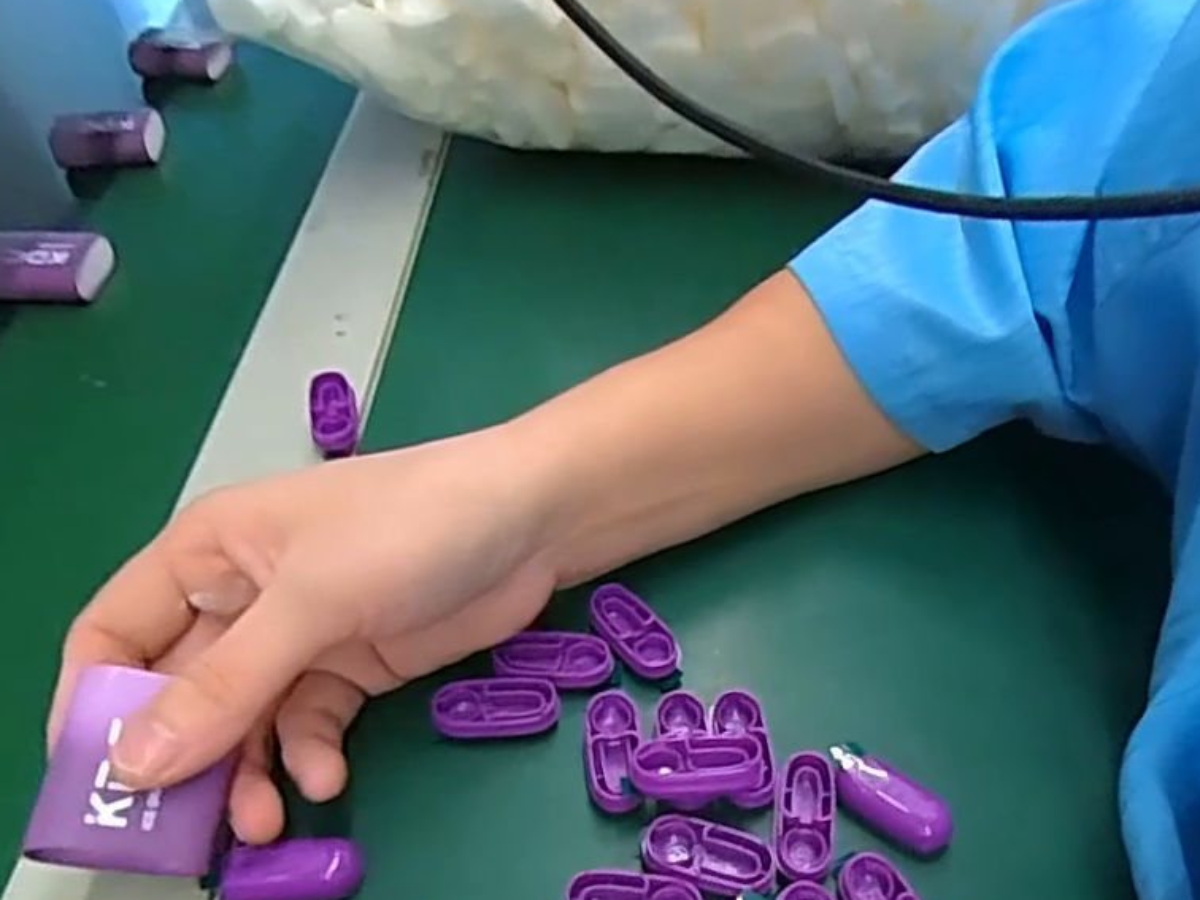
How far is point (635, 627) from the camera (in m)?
0.275
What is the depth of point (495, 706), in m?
0.257
